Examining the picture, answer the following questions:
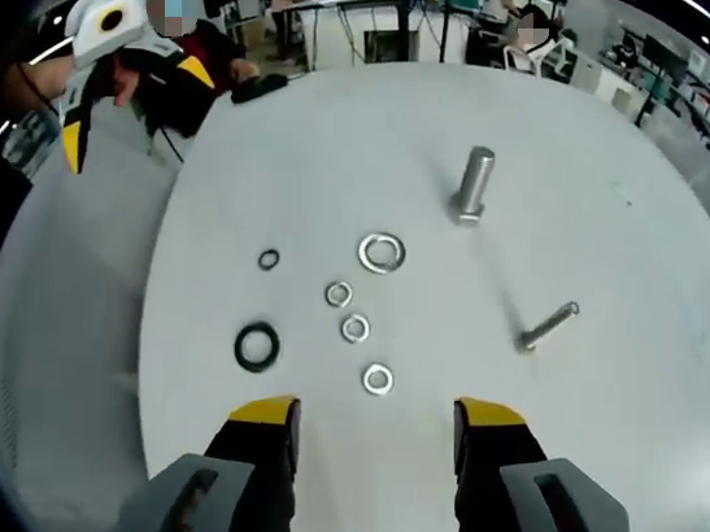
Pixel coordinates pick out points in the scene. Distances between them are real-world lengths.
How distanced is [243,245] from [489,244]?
0.201 meters

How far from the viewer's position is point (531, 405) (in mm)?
132

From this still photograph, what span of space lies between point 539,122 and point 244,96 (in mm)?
500

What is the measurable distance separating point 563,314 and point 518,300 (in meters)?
0.063

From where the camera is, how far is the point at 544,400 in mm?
132

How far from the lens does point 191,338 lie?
175mm

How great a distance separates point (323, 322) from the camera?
0.577ft

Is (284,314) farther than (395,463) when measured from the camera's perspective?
Yes

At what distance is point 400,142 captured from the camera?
0.284m

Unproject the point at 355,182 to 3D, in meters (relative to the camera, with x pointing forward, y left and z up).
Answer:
(0.248, 0.000, 0.078)

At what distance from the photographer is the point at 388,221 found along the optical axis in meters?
0.219

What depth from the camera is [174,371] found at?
161 mm

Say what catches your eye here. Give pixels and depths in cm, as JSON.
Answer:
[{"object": "large bolt", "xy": [471, 183], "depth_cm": 18.4}]

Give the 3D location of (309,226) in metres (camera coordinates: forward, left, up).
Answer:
(0.222, 0.037, 0.033)

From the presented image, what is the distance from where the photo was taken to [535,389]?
13.7 cm

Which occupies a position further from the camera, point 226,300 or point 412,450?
point 226,300

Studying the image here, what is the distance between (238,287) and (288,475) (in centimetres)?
15.3

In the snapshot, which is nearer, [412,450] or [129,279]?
[412,450]
